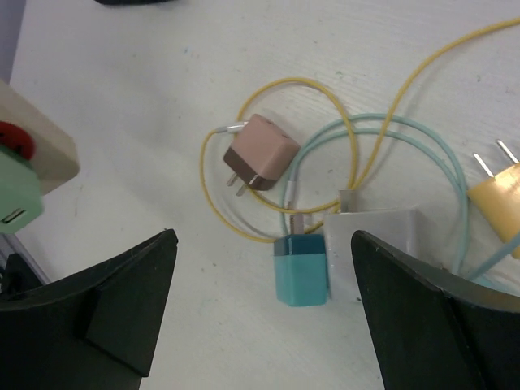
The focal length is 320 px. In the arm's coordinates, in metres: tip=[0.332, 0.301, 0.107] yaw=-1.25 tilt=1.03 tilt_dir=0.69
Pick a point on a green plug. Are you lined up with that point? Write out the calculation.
Green plug: pixel (20, 195)
Where the gripper would land if lowered vertically: (317, 232)
Offset right in the image ≈ -0.115 m
Offset up in the image ≈ 0.020 m
Image right, in the arm's axes = (cos(yaw), sin(yaw)) = (cos(-1.25), sin(-1.25)) = (0.315, -0.949)
Image up, in the arm's axes = (-sin(yaw), cos(yaw)) = (0.949, 0.315)
Move = offset right × image right + offset up × image up = -0.115 × (0.315, -0.949) + 0.020 × (0.949, 0.315) = (-0.017, 0.115) m
Goal = tip + move = (0.332, 0.301) + (-0.017, 0.115) = (0.315, 0.416) m
Length of the move = √((-0.017)² + 0.115²) = 0.116 m
Lined up (within 0.02 m)? 0.116 ≥ 0.02, so no
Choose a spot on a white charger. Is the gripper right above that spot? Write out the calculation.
White charger: pixel (394, 225)
Where the gripper would land if lowered vertically: (317, 232)
Offset right in the image ≈ 0.047 m
Offset up in the image ≈ 0.004 m
Image right, in the arm's axes = (cos(yaw), sin(yaw)) = (cos(-1.25), sin(-1.25)) = (0.315, -0.949)
Image up, in the arm's axes = (-sin(yaw), cos(yaw)) = (0.949, 0.315)
Move = offset right × image right + offset up × image up = 0.047 × (0.315, -0.949) + 0.004 × (0.949, 0.315) = (0.019, -0.043) m
Goal = tip + move = (0.332, 0.301) + (0.019, -0.043) = (0.351, 0.258) m
Length of the move = √(0.019² + (-0.043)²) = 0.047 m
Lined up (within 0.02 m)? 0.047 ≥ 0.02, so no
